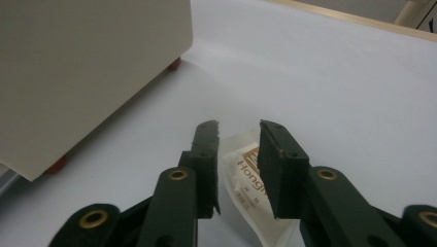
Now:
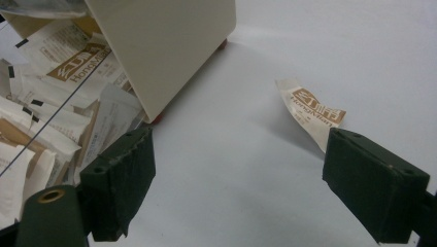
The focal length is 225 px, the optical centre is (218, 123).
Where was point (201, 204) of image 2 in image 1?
out of view
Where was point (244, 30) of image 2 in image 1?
[207, 47]
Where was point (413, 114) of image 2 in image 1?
[391, 198]
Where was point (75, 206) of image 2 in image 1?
on the gripper
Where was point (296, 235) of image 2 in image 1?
out of view
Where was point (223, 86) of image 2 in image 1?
[160, 124]
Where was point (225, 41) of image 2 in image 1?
[177, 61]
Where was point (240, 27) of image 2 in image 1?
[203, 42]
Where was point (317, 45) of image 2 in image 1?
[289, 81]
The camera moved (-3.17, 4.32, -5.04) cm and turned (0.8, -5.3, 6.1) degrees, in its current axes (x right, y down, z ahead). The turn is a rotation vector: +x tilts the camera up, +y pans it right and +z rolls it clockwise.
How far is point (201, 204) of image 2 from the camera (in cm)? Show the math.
In image 1: out of view, so can't triangulate
Depth: about 15.1 cm
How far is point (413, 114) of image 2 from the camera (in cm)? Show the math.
In image 1: (391, 198)
Lens distortion: small
With the camera's turn undone = (391, 198) rotated by (-0.8, 5.3, -6.1) degrees = (436, 186)
Disparity in y = 186 - 114 = 72 px
Pixels from centre = 186 - 123 = 63 px
Depth = (focal length * move down - pixels from centre * move ahead) / disparity = (225 * 4.32 - 63 * (-5.04)) / 72 = (972 - (-317.52)) / 72 = 1289.52 / 72 = 17.9 cm
